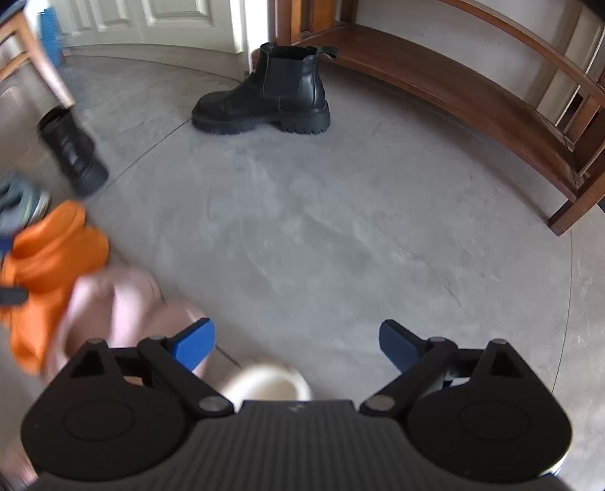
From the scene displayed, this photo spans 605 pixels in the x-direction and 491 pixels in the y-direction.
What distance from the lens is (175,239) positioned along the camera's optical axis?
36.5 cm

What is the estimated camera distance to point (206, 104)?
1.421 ft

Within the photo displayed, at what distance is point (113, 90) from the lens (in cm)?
55.7

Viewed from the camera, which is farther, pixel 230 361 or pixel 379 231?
pixel 379 231

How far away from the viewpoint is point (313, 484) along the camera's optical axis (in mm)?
34

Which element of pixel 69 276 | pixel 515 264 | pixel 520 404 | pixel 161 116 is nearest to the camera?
pixel 520 404

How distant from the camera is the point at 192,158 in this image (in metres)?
0.431

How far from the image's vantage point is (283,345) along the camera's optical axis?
314 millimetres

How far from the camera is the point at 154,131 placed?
0.466 meters

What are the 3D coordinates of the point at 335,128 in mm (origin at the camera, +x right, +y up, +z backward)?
(56, 238, -479)

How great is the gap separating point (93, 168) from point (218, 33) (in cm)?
39.0

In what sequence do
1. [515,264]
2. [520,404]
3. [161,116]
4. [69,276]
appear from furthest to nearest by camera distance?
[161,116]
[515,264]
[69,276]
[520,404]

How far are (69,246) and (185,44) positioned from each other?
0.578m

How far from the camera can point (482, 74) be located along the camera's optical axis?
0.493m

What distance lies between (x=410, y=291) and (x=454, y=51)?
2.062 feet

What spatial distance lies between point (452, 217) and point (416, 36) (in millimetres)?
524

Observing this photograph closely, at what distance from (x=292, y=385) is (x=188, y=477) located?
25.5 cm

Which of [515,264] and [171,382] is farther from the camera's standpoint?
[515,264]

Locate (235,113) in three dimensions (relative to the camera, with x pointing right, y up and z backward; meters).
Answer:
(-0.118, 0.246, -0.427)

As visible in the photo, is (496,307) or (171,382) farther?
(496,307)

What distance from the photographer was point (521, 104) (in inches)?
18.73

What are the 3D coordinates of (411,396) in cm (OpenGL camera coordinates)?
(2.6, -3.4, -6.0)

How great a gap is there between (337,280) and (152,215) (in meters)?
0.287
